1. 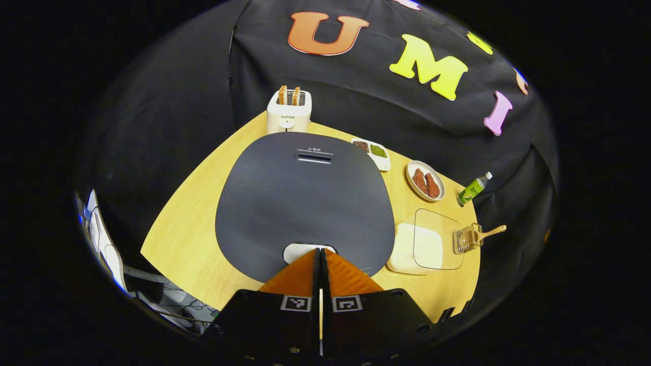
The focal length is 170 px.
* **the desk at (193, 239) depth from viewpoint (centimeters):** 26.0
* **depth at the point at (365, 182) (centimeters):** 20.6
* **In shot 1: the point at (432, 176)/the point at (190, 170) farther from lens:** point at (190, 170)
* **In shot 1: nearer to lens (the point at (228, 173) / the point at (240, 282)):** point at (240, 282)
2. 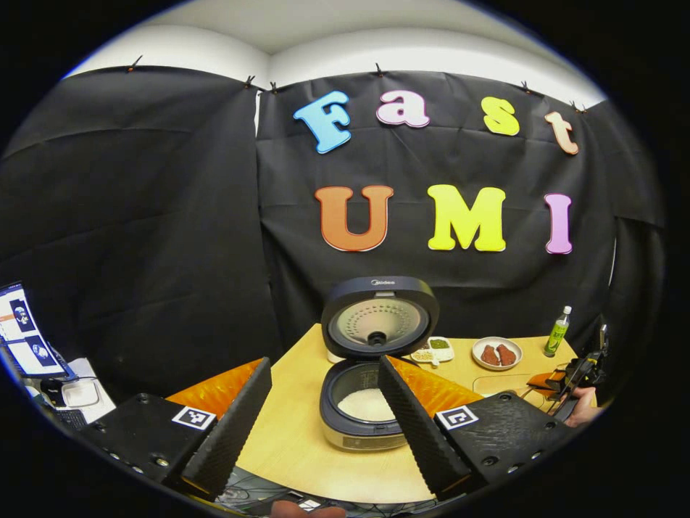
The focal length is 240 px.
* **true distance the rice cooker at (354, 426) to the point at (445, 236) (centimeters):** 80.0
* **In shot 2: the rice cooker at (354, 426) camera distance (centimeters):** 28.7
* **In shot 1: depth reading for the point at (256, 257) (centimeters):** 13.1
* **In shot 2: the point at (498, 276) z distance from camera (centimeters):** 80.0
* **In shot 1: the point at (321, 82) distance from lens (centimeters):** 56.0
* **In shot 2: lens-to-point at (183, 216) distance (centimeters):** 65.5
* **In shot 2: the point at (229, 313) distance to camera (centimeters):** 84.6
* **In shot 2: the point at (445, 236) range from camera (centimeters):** 85.8
